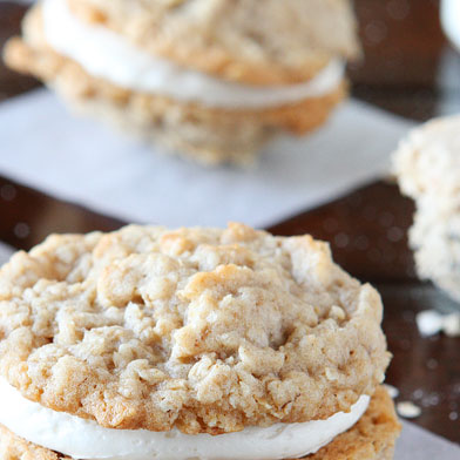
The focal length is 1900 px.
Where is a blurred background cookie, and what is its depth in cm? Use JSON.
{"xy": [191, 38], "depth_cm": 41.8}
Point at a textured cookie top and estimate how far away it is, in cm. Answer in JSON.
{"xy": [182, 330], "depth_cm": 29.5}
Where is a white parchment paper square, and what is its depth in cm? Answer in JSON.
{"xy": [177, 181], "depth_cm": 44.7}
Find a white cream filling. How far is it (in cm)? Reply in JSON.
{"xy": [150, 441], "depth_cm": 29.2}
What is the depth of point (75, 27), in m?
0.436
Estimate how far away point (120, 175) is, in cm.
44.9
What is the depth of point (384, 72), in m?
0.513
